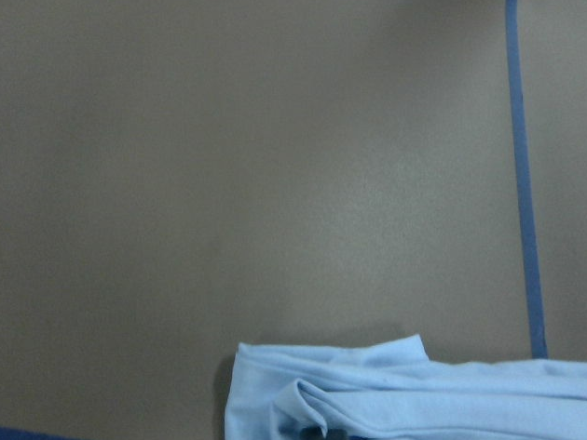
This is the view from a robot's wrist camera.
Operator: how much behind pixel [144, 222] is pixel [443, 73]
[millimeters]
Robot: 88 mm.
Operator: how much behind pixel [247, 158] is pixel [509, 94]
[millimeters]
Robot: 70 mm.
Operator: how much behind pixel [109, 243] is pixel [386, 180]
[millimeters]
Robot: 51 mm.
